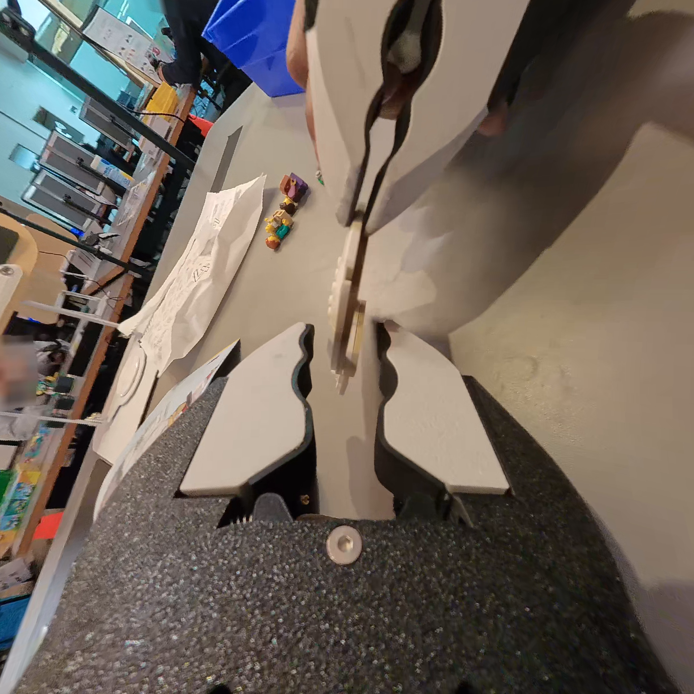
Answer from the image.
Question: Estimate depth: pixel (x=688, y=275). Report lengths in cm. Roughly is fine. Tell me briefly.
Answer: Depth: 11 centimeters.

Question: Which is at a greater distance from the camera, pixel (x=405, y=244) or pixel (x=329, y=692)? Tell me briefly.
Answer: It would be pixel (x=405, y=244).

Question: what is distance of pixel (x=277, y=125) to the camera
Report lengths in cm. Roughly is fine. Tell me briefly.
Answer: It's about 40 centimeters away.

Question: pixel (x=578, y=75) further from lens than pixel (x=80, y=320)
(Y/N)
Answer: N.

Question: Distance of pixel (x=162, y=26) from the lens, in cm? Roughly is fine. Tell me briefly.
Answer: Roughly 181 centimeters from the viewpoint.

